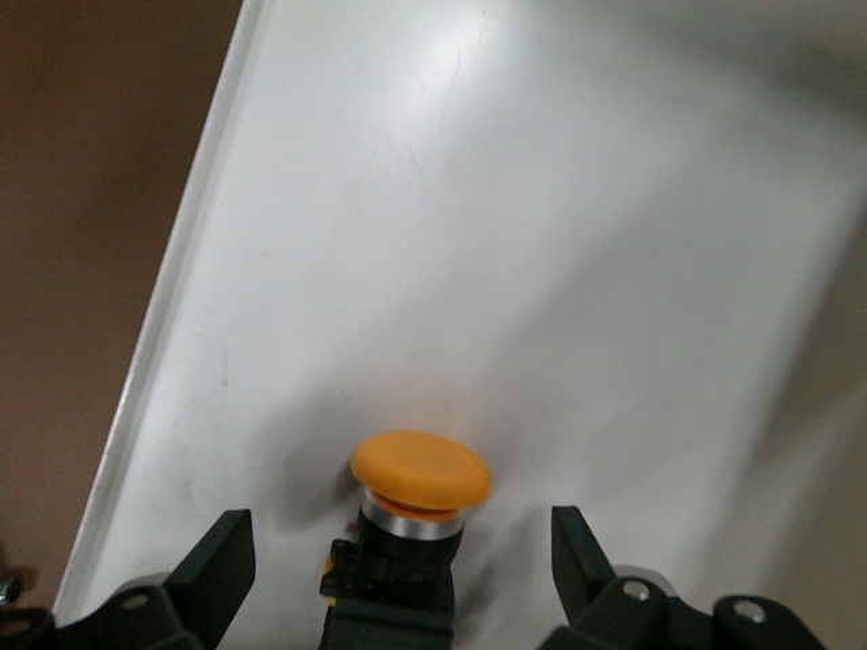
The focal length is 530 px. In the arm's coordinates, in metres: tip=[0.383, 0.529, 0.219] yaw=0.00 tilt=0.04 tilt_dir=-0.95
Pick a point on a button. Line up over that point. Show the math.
Button: pixel (413, 508)
Where the gripper would land: (401, 517)
Gap right in the picture ≈ 0.005 m
Gap up in the picture ≈ 0.017 m
Picture right, in the arm's axes = (cos(yaw), sin(yaw)) = (cos(0.00), sin(0.00)) = (1.000, 0.000)
Picture up, in the arm's axes = (-sin(yaw), cos(yaw)) = (0.000, 1.000)
Move = gap right · picture right + gap up · picture up = 0.005 · (1.000, 0.000) + 0.017 · (0.000, 1.000) = (0.005, 0.017) m
New position = tip + move = (0.383, 0.529) + (0.005, 0.017) = (0.388, 0.546) m
Distance to move = √(0.005² + 0.017²) = 0.018 m
Lined up before moving (within 0.02 m)? 0.018 < 0.02, so yes
